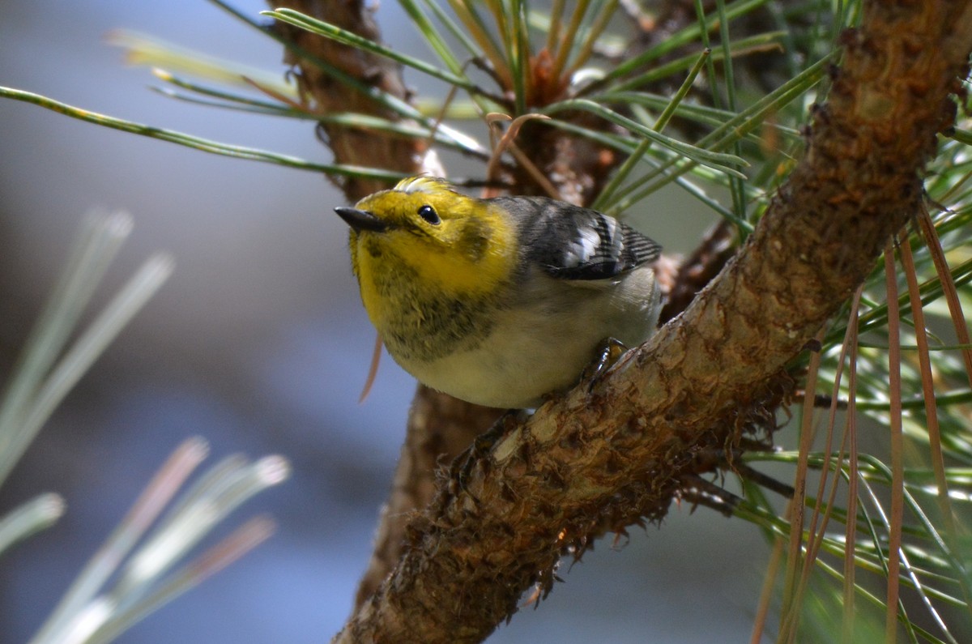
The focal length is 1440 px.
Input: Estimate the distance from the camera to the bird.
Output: 341 millimeters
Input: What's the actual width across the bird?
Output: 50 millimeters
